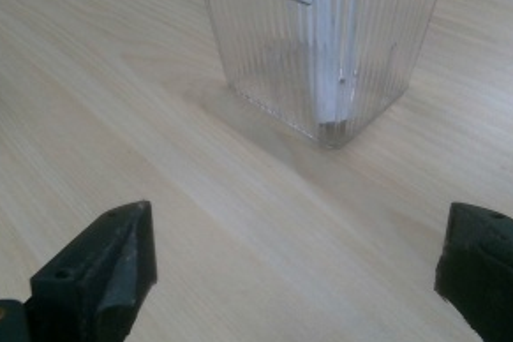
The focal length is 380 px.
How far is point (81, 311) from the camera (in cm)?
6.5
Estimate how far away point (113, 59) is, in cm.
29.6
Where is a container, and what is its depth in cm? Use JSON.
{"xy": [318, 41], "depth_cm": 17.5}
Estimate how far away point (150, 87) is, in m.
0.273
